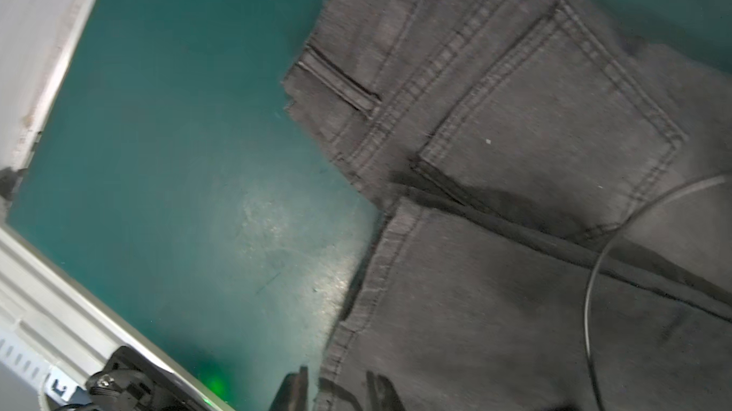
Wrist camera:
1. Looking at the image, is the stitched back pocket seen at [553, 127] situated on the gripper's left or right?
Right
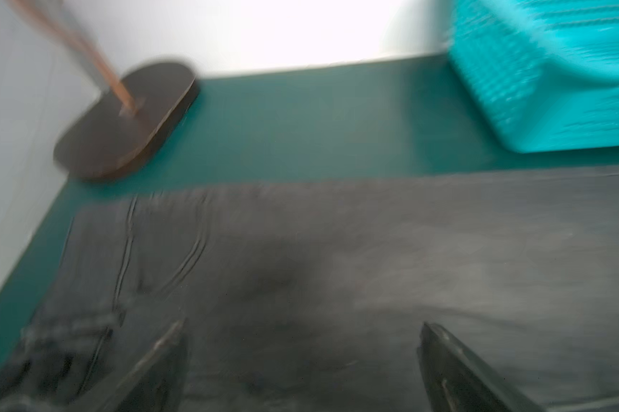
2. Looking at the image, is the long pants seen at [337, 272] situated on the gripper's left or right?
Right
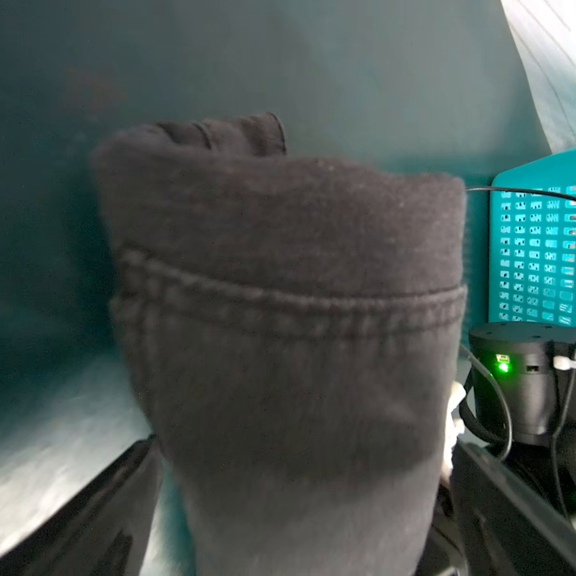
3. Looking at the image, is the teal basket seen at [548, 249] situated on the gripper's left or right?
Right
